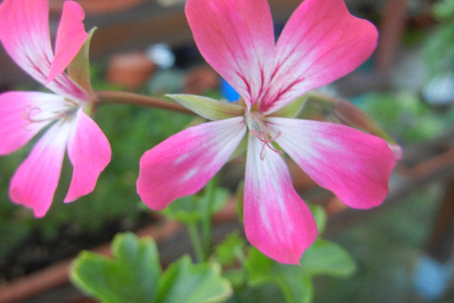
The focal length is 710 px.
- true length of the flower petal @ column 274, row 207 (cm): 2.2
- the flower petal @ column 274, row 207 observed depth (cm): 11.8
- the ivy geranium leaf @ column 146, row 295 camera range (cm): 15.9
- width (the flower petal @ column 274, row 207) (cm): 1.0
